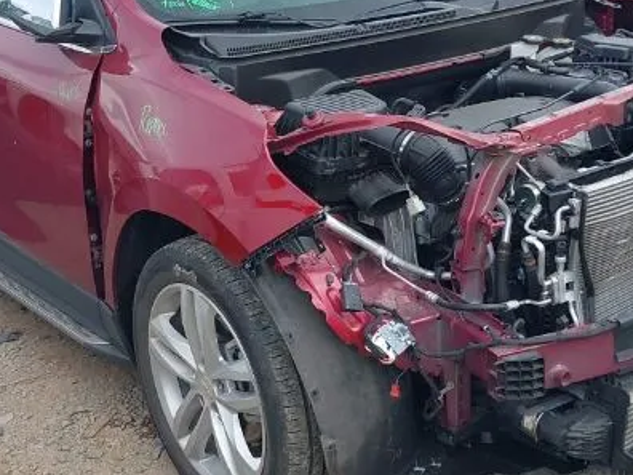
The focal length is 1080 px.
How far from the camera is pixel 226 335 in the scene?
9.69 feet

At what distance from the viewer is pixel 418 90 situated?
10.8 feet

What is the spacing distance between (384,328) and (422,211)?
35 centimetres

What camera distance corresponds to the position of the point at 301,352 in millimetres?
2591

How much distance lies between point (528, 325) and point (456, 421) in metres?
0.29

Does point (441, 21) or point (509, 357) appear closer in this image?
point (509, 357)

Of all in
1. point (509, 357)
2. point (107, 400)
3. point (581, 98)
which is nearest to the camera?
point (509, 357)

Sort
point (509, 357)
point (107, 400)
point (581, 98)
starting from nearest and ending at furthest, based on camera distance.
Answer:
1. point (509, 357)
2. point (581, 98)
3. point (107, 400)

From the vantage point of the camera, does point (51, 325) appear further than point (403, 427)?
Yes

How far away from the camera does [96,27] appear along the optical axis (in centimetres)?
313

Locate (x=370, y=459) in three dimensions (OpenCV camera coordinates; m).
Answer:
(0.13, 0.54, 2.64)

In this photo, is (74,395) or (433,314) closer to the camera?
(433,314)

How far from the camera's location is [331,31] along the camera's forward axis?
123 inches

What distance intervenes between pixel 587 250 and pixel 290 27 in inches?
44.0

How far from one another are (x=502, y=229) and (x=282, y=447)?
76 centimetres

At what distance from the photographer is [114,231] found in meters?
3.18

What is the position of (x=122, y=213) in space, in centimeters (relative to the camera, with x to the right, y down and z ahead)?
(-56, -7, 312)

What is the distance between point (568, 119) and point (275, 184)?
2.44 ft

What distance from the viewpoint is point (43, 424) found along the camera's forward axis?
12.2 ft

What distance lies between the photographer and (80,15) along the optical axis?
327cm

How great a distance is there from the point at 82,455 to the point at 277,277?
1.23 metres

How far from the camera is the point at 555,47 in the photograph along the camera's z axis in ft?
11.3

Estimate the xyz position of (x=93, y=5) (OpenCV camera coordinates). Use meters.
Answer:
(-0.67, -0.70, 3.22)
